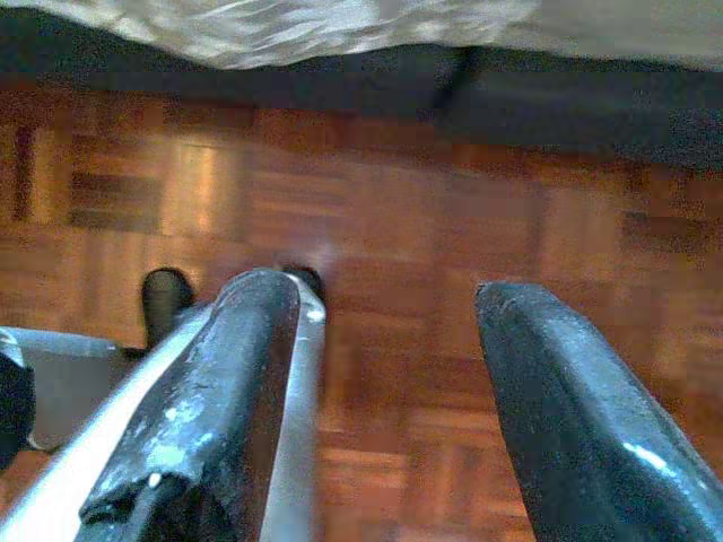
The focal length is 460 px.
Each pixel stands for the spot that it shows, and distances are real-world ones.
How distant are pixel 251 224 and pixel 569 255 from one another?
0.49m

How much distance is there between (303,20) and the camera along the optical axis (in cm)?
33.3

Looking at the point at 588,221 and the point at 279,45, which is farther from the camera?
the point at 588,221

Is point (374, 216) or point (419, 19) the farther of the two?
point (374, 216)

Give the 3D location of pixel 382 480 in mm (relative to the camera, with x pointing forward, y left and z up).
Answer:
(708, -38, -338)

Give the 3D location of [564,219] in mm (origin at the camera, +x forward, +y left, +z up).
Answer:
(691, -319, 74)

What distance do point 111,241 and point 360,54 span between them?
17.81 inches

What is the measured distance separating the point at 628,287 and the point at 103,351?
2.437 ft

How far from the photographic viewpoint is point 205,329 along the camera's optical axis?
0.07 meters

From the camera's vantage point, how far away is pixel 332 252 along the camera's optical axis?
66.2 cm

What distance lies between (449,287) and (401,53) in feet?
1.21

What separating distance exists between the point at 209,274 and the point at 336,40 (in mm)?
399

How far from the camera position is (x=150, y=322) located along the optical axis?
2.027 ft

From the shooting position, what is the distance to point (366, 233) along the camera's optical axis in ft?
2.18

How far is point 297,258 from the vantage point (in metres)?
0.66

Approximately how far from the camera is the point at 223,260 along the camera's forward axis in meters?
0.65

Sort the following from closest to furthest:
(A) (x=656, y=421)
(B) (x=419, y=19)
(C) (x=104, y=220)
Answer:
(A) (x=656, y=421), (B) (x=419, y=19), (C) (x=104, y=220)

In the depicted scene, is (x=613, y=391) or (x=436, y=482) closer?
(x=613, y=391)

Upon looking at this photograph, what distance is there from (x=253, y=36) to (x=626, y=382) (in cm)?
36.2

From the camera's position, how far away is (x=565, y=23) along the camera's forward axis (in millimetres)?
343

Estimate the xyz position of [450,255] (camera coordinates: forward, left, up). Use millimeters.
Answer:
(678, -138, 17)

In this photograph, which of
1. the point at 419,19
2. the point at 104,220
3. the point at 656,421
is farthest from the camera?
the point at 104,220

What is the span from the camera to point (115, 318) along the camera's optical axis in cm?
65.1
